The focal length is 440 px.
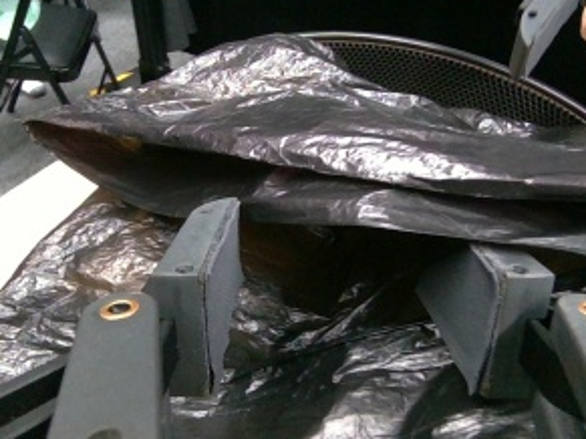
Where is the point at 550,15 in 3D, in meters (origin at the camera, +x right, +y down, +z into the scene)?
(0.091, -0.072, 0.151)

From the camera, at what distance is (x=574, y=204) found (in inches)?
3.56

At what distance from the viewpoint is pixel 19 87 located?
164.3cm

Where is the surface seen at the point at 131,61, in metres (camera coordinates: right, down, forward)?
(-0.731, -0.719, 1.973)

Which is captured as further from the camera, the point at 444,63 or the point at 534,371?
the point at 444,63

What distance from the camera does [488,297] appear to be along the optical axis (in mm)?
78

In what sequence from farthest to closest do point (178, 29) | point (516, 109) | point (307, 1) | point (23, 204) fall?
point (178, 29), point (307, 1), point (23, 204), point (516, 109)

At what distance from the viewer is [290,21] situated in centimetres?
145.4

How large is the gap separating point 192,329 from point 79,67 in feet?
4.47

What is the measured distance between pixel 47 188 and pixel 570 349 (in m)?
0.58

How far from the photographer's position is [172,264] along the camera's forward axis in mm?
78

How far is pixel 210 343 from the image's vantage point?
0.264ft

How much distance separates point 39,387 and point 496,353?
0.07m

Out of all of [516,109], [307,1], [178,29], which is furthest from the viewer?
[178,29]

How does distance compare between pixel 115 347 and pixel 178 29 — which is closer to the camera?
pixel 115 347

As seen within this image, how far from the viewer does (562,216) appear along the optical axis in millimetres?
89

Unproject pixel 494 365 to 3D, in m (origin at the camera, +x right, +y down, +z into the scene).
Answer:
(0.036, 0.026, 0.078)

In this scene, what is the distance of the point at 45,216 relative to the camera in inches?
19.67

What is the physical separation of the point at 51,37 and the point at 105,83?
0.54 m

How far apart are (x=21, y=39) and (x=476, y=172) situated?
1309 mm

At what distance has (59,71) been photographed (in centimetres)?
115.8

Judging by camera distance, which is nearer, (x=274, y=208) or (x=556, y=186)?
(x=556, y=186)

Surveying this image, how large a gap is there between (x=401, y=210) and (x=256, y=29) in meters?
1.63
